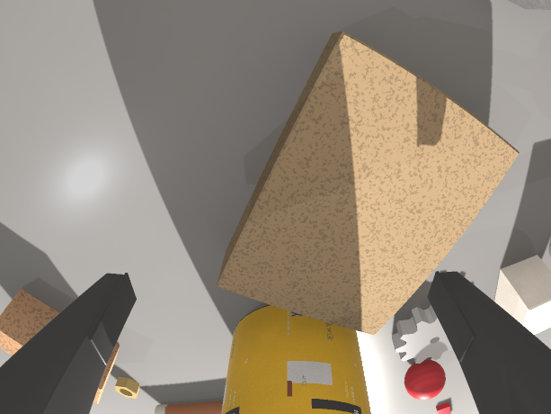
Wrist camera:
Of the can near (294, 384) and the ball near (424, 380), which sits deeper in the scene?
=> the ball
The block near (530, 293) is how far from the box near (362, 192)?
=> 4.8 inches
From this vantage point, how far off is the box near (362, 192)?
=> 4.2 inches
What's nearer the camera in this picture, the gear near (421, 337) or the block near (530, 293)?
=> the block
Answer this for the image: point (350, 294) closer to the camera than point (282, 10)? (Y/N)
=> N
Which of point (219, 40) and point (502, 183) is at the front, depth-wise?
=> point (219, 40)
